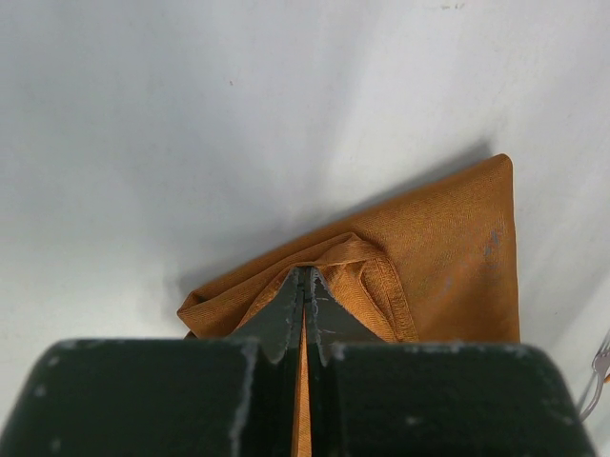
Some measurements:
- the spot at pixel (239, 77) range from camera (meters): 0.114
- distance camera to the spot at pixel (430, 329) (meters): 0.198
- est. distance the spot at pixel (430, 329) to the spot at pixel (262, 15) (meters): 0.166
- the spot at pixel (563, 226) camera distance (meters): 0.206
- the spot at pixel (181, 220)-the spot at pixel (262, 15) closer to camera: spot at pixel (262, 15)
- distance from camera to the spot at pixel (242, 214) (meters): 0.140
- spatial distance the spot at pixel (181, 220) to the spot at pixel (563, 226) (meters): 0.201
